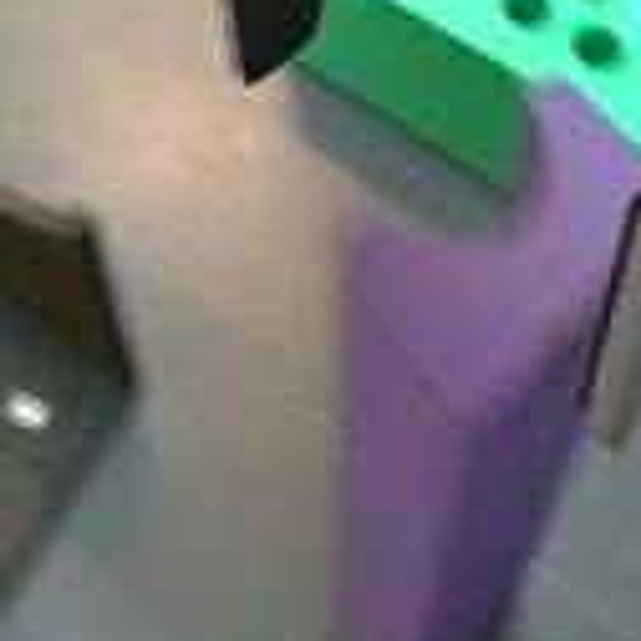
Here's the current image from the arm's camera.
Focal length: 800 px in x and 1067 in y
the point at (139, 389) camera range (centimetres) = 30
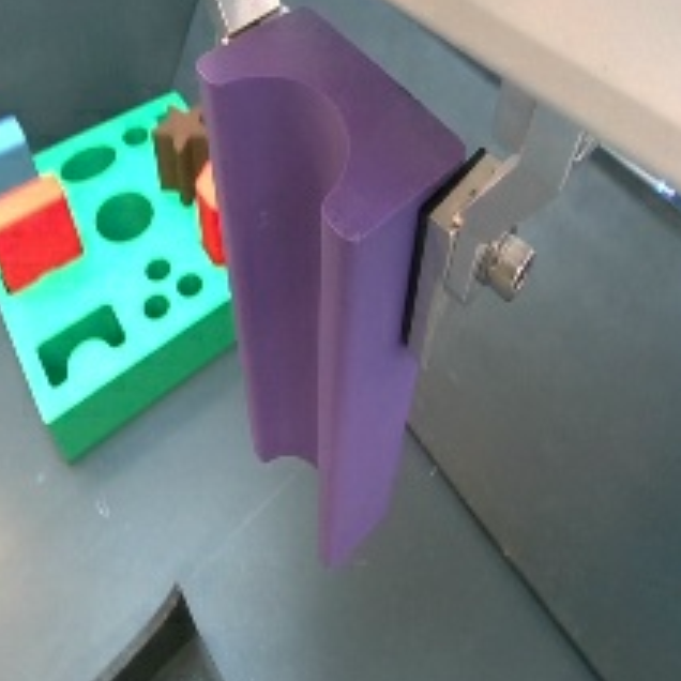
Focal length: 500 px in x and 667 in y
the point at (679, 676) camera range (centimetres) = 33
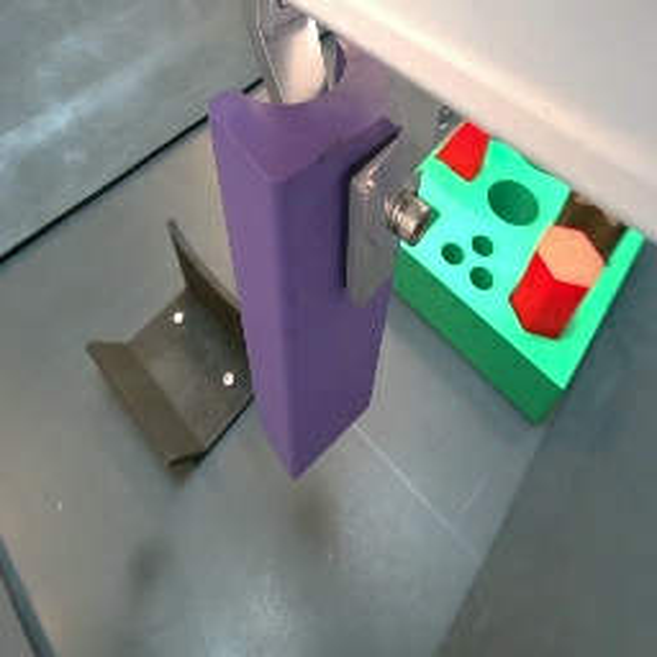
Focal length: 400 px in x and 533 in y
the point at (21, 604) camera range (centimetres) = 29
